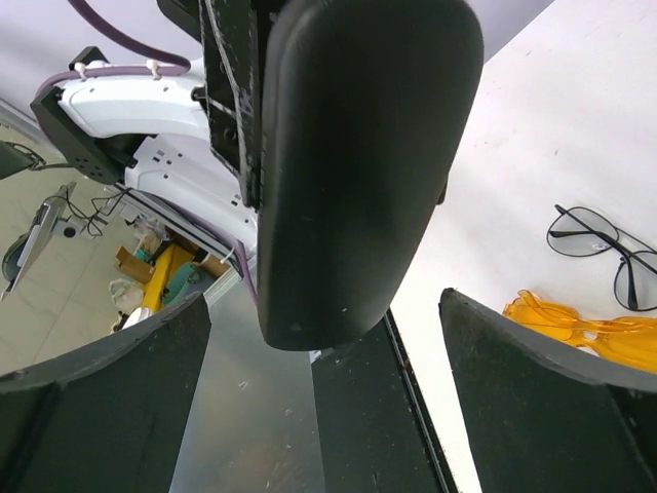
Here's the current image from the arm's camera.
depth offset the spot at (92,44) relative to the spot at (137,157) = 0.168 m.
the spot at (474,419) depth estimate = 0.117 m.
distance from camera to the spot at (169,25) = 0.612 m.
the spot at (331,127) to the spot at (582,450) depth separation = 0.040 m.
